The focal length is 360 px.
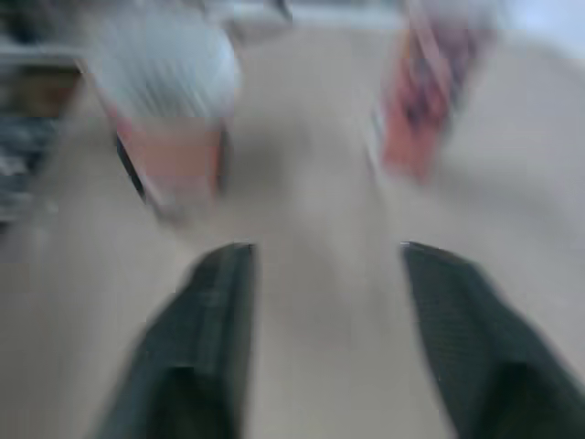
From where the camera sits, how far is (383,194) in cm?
29.5

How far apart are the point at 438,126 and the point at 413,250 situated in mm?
249

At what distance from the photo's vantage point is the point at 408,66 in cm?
27.5

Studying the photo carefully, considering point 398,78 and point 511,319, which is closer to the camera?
point 511,319

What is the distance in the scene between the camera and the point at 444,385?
2.95 inches

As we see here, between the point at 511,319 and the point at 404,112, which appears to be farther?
the point at 404,112

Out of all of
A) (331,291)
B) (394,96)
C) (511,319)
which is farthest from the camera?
(394,96)

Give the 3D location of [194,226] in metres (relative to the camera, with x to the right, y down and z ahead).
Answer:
(-0.069, 0.004, 0.252)

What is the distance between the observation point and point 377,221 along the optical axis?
0.896 feet

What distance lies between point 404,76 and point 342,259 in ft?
0.510

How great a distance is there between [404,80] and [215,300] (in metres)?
0.272

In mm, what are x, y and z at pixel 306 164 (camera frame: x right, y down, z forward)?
(12, -49, 313)

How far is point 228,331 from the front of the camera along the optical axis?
62 millimetres

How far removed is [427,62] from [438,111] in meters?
0.043

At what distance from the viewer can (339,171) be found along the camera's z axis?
31.1 cm

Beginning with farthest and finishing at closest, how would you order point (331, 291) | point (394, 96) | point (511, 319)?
point (394, 96)
point (331, 291)
point (511, 319)

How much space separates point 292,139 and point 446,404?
283 mm

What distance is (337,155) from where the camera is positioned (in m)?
0.325

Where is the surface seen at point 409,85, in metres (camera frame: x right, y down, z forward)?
(0.093, -0.107, 0.284)

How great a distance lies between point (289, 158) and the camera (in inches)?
12.43

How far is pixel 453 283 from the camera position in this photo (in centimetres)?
7.4

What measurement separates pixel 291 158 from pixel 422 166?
11.9cm
